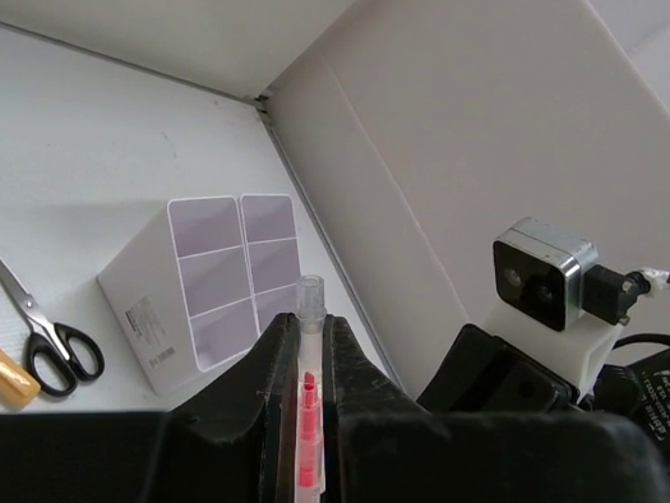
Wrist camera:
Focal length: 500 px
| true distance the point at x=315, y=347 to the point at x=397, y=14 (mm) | 862 |
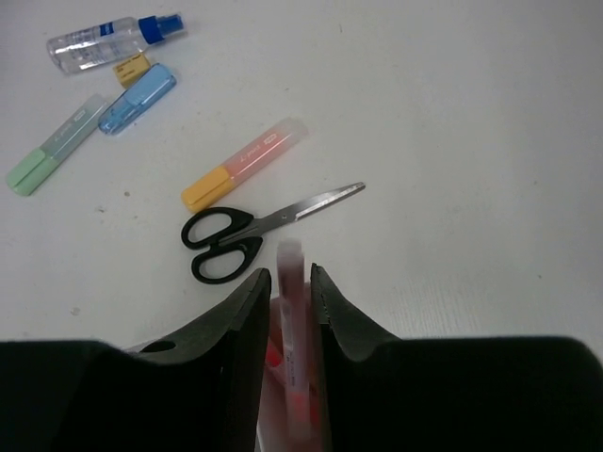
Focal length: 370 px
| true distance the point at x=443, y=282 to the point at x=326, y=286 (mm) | 194 |
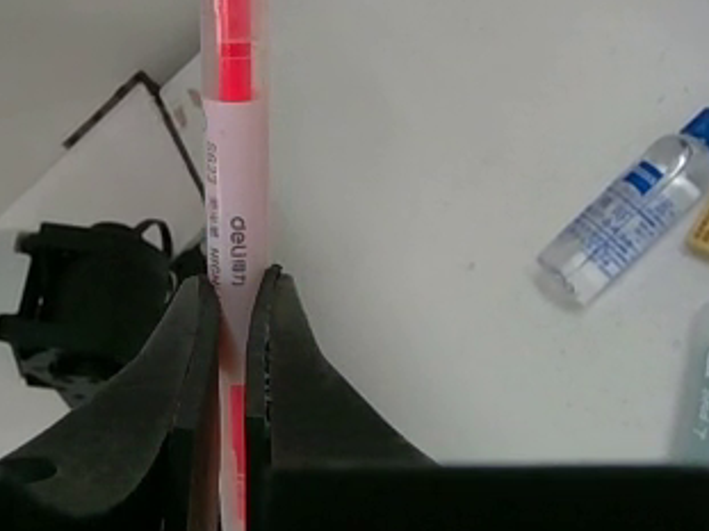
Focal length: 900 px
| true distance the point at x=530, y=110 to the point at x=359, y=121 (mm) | 117 |
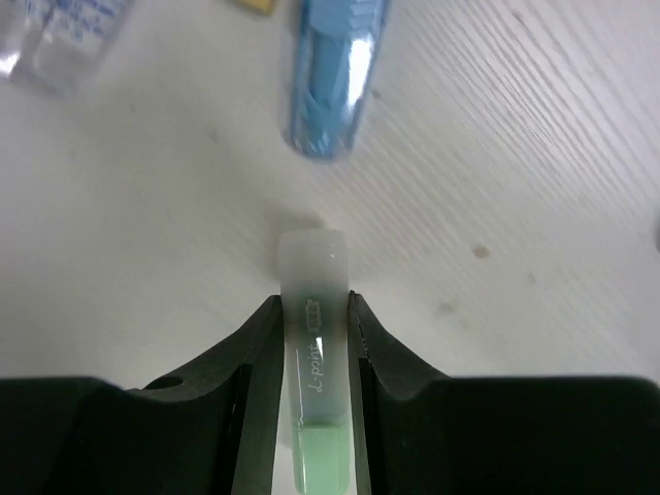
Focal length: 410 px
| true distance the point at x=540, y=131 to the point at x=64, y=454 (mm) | 153 |
